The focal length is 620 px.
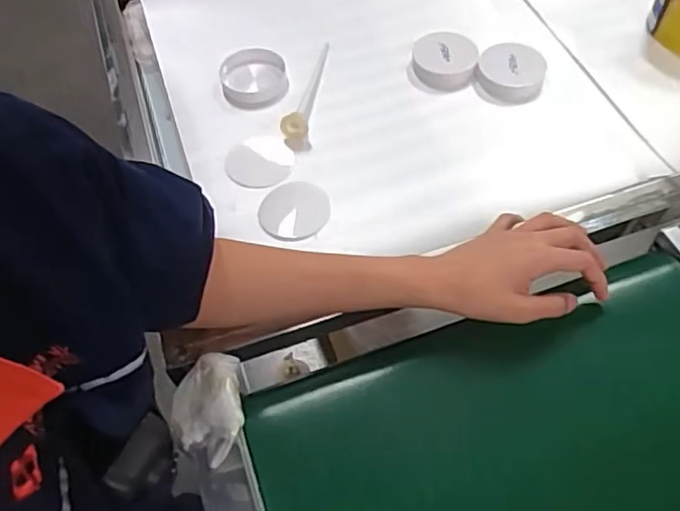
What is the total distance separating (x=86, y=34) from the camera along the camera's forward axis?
1729mm

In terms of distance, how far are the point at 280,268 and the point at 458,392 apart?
17.0 centimetres

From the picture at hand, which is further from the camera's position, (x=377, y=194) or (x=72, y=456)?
(x=377, y=194)

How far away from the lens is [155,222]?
349 mm

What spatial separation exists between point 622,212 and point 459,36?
1.014 ft

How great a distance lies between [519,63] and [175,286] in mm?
523

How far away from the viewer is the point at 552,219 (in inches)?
20.95

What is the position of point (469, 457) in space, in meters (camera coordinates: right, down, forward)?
(0.096, 0.149, 0.459)

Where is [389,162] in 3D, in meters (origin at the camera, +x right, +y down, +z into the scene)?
(0.052, -0.098, 0.654)

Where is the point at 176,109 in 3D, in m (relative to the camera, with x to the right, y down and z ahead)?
(-0.194, -0.173, 0.734)

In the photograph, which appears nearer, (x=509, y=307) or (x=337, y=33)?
(x=509, y=307)

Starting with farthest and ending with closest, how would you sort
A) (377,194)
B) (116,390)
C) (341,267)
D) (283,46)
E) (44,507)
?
(283,46) > (377,194) > (341,267) > (116,390) > (44,507)

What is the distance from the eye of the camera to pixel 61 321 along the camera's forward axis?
304mm

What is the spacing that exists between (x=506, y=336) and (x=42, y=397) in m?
0.377

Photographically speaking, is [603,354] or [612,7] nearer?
[603,354]

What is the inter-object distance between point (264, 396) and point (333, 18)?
0.515 meters

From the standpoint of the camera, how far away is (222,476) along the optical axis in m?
0.456

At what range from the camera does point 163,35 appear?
810 millimetres

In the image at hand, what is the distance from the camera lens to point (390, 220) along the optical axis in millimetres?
609

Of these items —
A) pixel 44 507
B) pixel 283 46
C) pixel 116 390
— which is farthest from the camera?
pixel 283 46

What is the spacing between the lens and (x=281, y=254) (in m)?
0.502

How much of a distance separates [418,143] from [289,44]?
0.237 meters

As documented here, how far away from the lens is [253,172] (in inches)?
26.08
